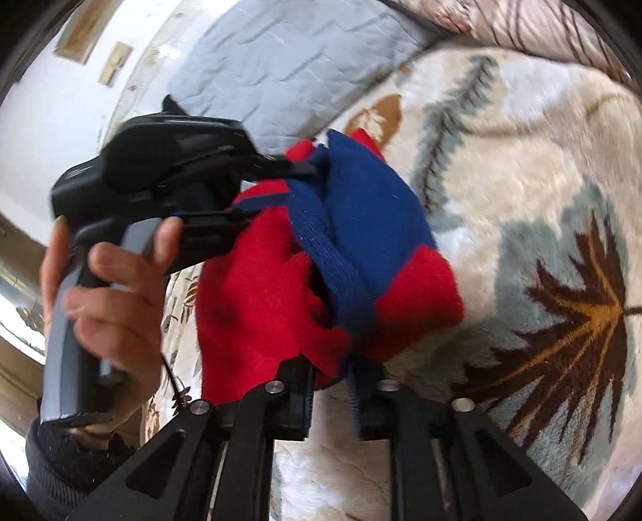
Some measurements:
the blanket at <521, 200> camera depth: 9.7 centimeters
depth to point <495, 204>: 11.0 centimeters
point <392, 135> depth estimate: 21.2 centimeters
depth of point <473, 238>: 11.5 centimeters
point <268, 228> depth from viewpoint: 15.3 centimeters
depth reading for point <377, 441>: 10.7 centimeters
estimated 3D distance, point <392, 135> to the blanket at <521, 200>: 15.6 centimeters
